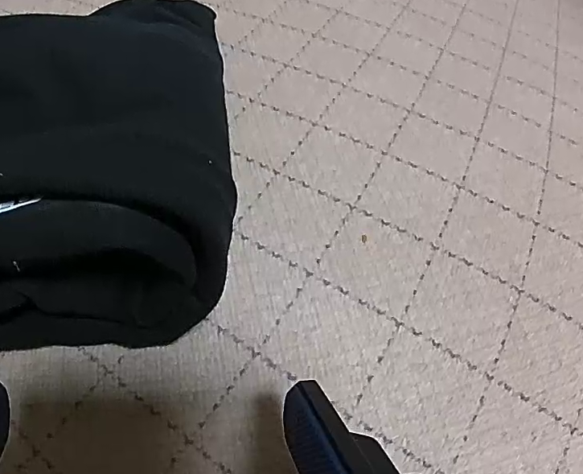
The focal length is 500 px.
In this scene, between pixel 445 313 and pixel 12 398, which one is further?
pixel 445 313

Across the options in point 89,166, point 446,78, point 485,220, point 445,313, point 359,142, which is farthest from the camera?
point 446,78

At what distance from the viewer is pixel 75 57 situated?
0.548 feet

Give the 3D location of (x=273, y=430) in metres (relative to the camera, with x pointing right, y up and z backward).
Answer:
(-0.003, -0.055, -0.135)

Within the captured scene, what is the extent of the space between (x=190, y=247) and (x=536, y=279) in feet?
0.41

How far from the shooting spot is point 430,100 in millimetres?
231

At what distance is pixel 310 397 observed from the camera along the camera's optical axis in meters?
0.11

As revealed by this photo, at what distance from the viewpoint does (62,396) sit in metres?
0.14

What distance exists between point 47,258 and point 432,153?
160 millimetres

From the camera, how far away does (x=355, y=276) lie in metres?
0.17

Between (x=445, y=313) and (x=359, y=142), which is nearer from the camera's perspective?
(x=445, y=313)

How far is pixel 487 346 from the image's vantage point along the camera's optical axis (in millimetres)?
150

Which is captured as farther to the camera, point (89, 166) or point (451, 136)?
point (451, 136)

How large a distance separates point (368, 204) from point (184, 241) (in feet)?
0.29

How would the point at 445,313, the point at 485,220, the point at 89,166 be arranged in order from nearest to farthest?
the point at 89,166 → the point at 445,313 → the point at 485,220

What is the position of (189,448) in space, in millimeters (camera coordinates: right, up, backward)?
(-27, -61, -130)

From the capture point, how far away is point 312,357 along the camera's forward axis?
15.0 centimetres

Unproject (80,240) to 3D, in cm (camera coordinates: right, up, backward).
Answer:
(-5.2, -0.1, -11.4)

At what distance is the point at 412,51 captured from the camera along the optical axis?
25.9cm

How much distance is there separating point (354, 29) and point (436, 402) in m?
0.21

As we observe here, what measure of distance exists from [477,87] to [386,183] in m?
0.10

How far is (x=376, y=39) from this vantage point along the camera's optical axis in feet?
0.87
